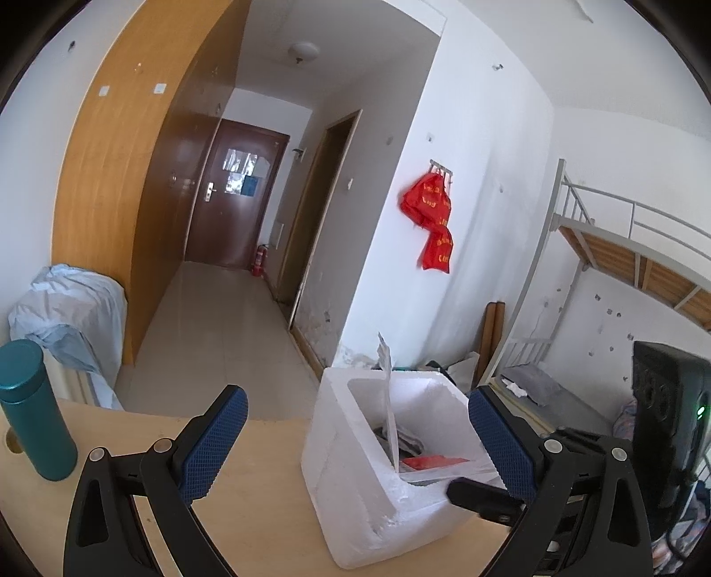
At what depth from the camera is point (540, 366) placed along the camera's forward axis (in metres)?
1.88

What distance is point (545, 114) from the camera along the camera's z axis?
1695 mm

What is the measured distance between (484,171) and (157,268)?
2539 millimetres

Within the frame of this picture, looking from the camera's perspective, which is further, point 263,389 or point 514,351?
point 514,351

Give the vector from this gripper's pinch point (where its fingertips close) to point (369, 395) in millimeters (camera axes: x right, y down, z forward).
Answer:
(14, 63, 169)

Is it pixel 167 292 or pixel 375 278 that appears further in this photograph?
pixel 167 292

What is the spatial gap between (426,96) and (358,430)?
175.8cm

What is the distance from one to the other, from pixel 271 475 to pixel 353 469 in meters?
0.17

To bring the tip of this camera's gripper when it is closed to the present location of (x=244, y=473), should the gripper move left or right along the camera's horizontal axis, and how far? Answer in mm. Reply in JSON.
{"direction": "left", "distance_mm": 143}

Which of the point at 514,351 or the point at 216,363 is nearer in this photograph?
the point at 216,363

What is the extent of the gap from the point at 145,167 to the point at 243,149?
261.2 centimetres

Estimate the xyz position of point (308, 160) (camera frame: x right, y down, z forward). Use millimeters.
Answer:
(-551, -1676, 2736)

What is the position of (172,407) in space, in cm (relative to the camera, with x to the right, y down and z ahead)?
(-94.3, 50.1, 109.9)

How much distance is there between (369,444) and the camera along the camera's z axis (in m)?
0.20

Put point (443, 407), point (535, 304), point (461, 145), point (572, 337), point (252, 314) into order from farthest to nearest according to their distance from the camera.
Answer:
1. point (252, 314)
2. point (535, 304)
3. point (572, 337)
4. point (461, 145)
5. point (443, 407)

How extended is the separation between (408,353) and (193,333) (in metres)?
1.64

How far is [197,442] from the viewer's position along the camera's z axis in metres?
0.07

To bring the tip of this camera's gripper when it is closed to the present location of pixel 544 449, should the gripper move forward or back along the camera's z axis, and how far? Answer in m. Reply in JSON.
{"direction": "back", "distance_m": 0.068}

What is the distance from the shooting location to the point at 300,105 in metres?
3.03

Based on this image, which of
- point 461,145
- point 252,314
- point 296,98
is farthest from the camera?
point 296,98

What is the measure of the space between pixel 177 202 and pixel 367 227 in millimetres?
1744

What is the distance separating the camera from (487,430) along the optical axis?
8.9cm

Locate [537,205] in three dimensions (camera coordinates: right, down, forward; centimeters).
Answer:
(174.7, -100.2, 209.0)

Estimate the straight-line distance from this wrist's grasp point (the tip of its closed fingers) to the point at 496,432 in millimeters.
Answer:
70

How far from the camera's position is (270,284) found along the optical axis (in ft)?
10.46

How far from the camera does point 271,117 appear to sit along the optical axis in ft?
9.67

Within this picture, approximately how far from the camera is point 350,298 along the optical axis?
161.5cm
